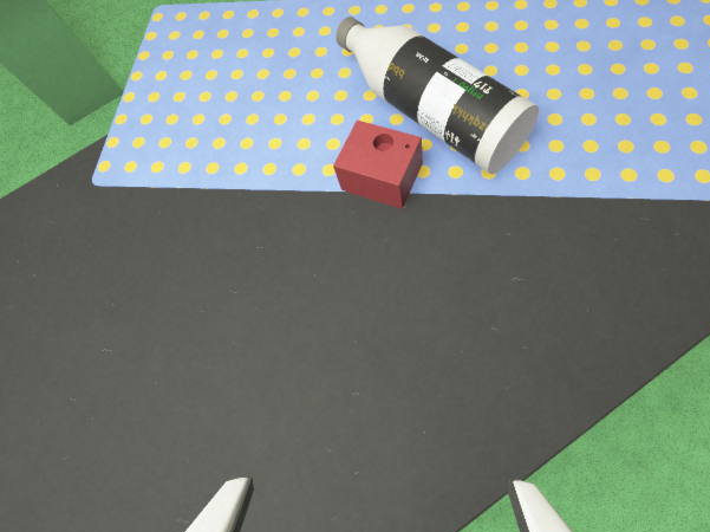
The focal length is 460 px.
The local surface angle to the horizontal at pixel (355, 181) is 90°.
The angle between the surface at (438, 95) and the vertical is 52°.
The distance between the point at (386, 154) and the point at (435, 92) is 6.8 cm.
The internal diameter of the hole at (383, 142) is 1.9 cm.
